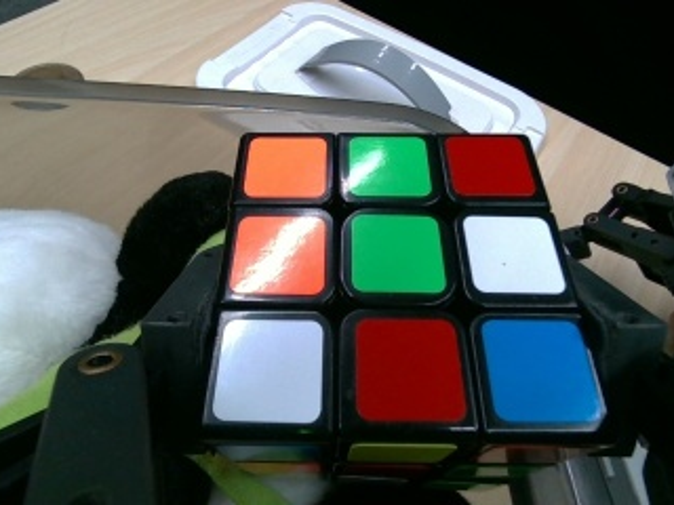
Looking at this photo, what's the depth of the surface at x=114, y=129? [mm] I'd estimate 149 millimetres.
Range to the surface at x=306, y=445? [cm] That's 7 centimetres.
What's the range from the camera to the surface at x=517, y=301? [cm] About 8 centimetres from the camera.
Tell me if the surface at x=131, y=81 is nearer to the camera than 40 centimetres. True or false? true
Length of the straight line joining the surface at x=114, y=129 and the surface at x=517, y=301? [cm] About 14 centimetres.
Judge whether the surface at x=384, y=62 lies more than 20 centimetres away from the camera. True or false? true
